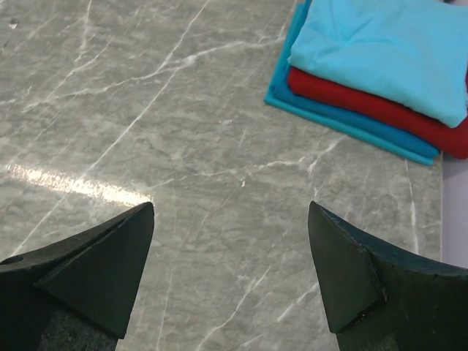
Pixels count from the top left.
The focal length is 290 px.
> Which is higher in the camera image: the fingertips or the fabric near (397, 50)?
the fabric near (397, 50)
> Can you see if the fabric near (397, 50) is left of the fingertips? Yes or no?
no
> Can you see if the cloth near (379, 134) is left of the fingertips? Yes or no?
no
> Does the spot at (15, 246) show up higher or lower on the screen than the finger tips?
lower
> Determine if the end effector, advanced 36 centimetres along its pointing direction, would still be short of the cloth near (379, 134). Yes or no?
no
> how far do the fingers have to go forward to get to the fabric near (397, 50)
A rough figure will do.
roughly 10 inches
